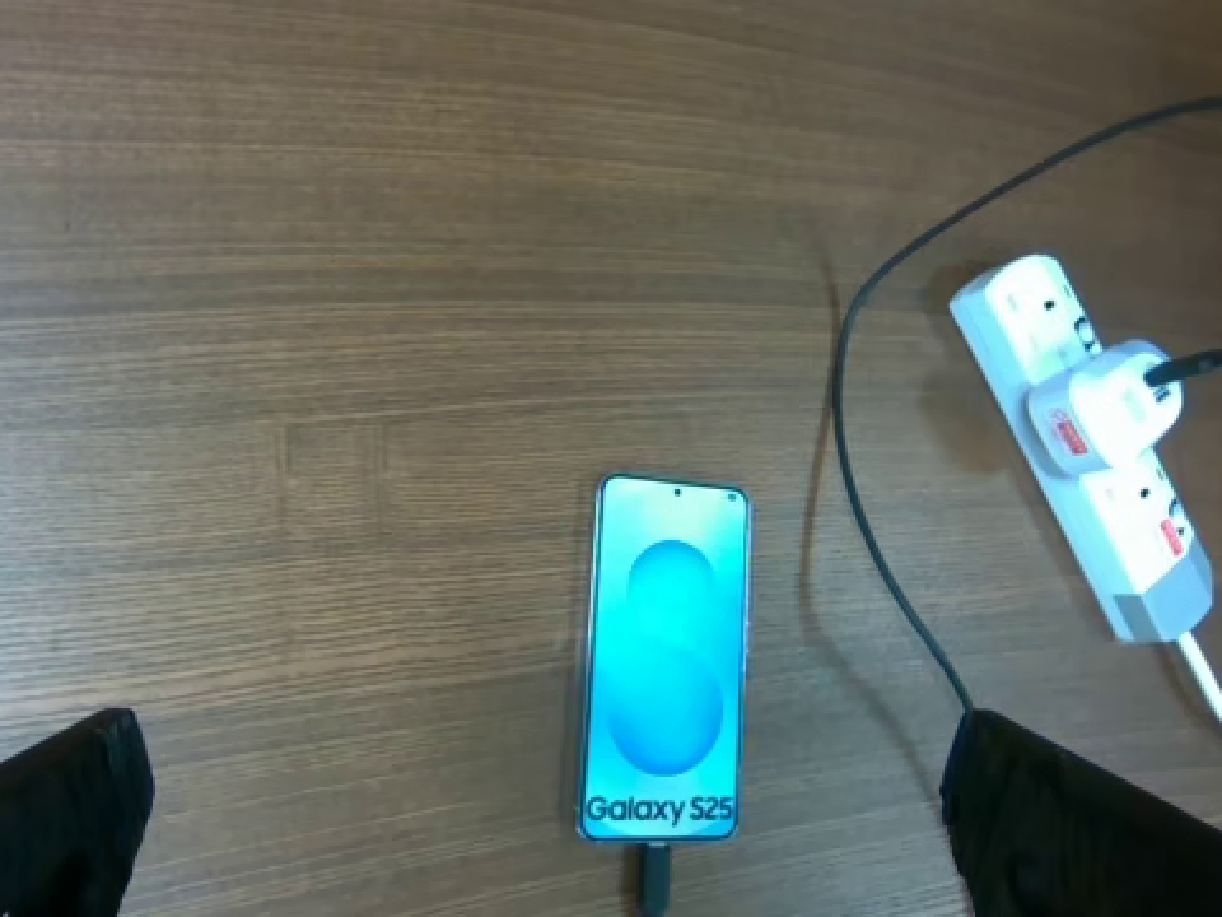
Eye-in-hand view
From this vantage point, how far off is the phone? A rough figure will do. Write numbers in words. Thirty-three centimetres
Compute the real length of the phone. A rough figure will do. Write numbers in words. Fourteen centimetres
